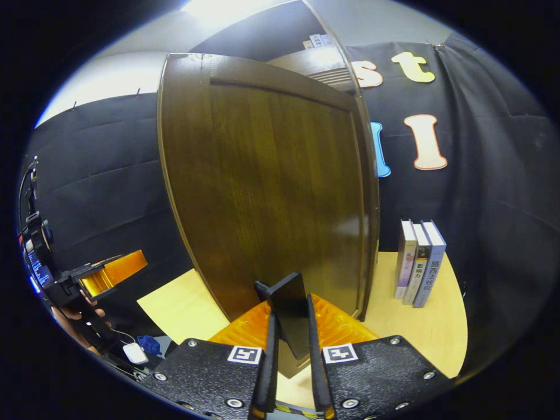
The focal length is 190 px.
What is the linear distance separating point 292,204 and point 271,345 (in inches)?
4.57

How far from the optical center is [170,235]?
1.103m

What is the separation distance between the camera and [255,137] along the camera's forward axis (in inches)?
4.69

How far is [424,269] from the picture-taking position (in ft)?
1.025

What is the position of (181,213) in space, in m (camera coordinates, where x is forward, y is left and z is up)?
(0.090, 0.053, -0.002)

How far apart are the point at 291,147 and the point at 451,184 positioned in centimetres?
88.8

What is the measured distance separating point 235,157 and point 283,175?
0.142 feet

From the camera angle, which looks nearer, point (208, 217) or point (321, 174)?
point (208, 217)

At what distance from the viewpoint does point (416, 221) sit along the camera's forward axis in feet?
2.354

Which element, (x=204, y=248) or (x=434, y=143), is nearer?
(x=204, y=248)

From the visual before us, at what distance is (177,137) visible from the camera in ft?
0.272

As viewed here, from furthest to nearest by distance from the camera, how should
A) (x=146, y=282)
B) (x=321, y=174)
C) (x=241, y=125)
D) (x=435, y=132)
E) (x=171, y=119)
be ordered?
(x=146, y=282), (x=435, y=132), (x=321, y=174), (x=241, y=125), (x=171, y=119)

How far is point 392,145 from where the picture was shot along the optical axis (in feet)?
2.284

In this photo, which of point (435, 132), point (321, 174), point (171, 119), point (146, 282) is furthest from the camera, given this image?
point (146, 282)

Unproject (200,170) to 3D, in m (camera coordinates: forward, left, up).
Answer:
(0.096, 0.045, 0.026)

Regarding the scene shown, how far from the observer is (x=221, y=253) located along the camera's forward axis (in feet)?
0.356

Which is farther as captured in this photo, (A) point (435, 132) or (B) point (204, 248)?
(A) point (435, 132)

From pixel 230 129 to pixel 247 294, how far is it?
12.7cm

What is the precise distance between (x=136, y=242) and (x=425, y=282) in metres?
1.380

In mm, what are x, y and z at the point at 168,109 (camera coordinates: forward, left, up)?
(74, 63, 63)

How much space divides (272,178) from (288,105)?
0.074m

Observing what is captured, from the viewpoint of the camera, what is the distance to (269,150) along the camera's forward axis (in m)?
0.129

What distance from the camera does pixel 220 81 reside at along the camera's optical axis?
3.58 inches
